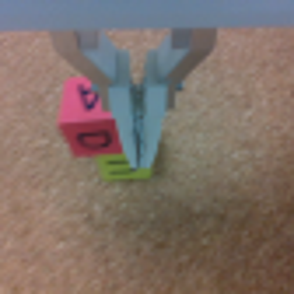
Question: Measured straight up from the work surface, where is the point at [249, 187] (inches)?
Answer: 0 inches

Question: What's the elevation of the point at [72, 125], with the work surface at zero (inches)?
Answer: 3 inches

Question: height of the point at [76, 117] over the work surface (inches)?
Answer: 3 inches

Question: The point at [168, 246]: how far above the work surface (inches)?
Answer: 0 inches

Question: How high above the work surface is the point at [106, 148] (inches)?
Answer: 2 inches

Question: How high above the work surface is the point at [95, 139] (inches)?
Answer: 2 inches

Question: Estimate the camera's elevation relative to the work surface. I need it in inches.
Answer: 9 inches

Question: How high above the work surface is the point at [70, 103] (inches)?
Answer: 3 inches

